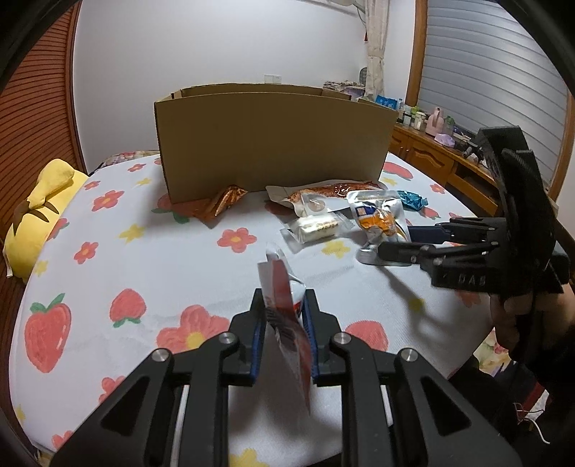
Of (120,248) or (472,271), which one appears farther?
(120,248)

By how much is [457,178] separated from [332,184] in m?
1.214

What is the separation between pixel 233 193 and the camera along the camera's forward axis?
0.751 ft

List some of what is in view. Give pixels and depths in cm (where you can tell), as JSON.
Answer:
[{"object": "flowered sheet", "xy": [180, 259], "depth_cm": 17.7}, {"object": "yellow plush", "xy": [40, 208]}, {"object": "wooden cabinet", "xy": [431, 158], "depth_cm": 111.1}, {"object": "open cardboard box", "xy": [273, 144], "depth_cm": 23.0}]

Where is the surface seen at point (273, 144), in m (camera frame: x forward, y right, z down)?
(0.230, -0.014, -0.104)

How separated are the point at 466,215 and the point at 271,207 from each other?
0.337 meters

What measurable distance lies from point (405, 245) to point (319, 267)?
0.250 feet

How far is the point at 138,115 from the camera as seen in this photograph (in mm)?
1420

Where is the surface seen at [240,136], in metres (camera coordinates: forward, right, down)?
(0.211, -0.048, -0.107)

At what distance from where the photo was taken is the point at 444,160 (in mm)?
1025

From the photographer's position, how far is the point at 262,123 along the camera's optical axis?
0.683 ft

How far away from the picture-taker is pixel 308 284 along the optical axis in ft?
0.562

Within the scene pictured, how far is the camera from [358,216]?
19.5cm

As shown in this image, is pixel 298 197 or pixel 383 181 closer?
pixel 298 197

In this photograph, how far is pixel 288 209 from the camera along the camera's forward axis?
9.76 inches

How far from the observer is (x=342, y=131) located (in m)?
0.244

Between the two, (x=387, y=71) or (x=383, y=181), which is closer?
(x=383, y=181)

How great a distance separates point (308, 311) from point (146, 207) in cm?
23.4
